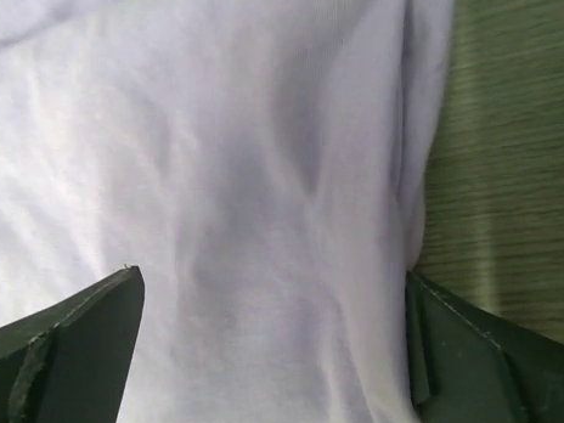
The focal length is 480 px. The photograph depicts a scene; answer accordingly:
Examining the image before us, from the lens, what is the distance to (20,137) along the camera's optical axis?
213mm

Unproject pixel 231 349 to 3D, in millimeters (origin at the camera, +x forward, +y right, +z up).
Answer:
(188, -20, -55)

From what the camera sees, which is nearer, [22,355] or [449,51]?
[22,355]

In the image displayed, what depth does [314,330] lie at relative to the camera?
0.586 ft

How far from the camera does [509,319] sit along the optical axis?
16.4cm

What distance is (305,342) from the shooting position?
0.180 meters

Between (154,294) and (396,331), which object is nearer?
(396,331)

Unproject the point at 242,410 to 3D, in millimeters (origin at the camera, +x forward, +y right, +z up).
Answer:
(187, -16, -79)

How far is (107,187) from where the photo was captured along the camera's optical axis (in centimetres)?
20.0

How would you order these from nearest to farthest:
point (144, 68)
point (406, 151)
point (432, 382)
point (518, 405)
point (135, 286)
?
1. point (518, 405)
2. point (432, 382)
3. point (135, 286)
4. point (406, 151)
5. point (144, 68)

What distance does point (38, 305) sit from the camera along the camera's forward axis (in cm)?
21.8

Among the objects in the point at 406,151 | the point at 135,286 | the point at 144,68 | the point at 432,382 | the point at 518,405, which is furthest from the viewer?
the point at 144,68

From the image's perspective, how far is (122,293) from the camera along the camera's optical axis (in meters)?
0.129

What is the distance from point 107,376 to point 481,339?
0.289ft

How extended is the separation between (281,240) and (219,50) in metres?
0.073

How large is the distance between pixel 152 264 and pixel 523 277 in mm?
141

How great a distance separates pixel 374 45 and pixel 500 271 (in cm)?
8.8

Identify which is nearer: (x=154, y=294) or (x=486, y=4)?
(x=486, y=4)

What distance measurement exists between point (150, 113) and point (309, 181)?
0.070 metres

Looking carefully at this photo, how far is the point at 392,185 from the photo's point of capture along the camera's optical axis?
15.6 centimetres

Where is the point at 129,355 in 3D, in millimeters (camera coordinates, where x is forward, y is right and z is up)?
(136, -44, -42)

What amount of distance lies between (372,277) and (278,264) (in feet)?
0.133

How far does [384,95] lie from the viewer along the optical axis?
0.155 metres
